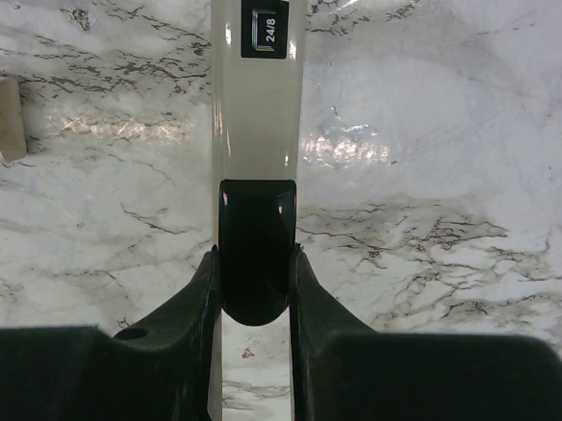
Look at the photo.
The distance between the camera and point [443, 94] comes out to 15.3 centimetres.
In camera coordinates, point [73, 275] has a depth of 18.7 centimetres.
Point [492, 230] appears at a camera distance of 18.8 centimetres.
Relative to the camera, point [186, 214] sits at a depth of 17.3 centimetres.
In this image, the depth of point [481, 43] is roughly 14.4 centimetres.
